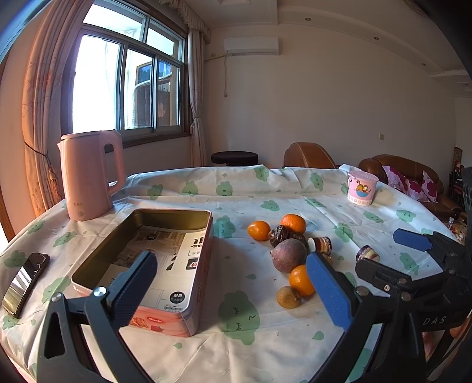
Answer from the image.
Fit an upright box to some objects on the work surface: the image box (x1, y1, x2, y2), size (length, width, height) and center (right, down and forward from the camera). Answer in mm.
small brown fruit: [276, 286, 301, 309], [26, 20, 21], [60, 119, 170] mm

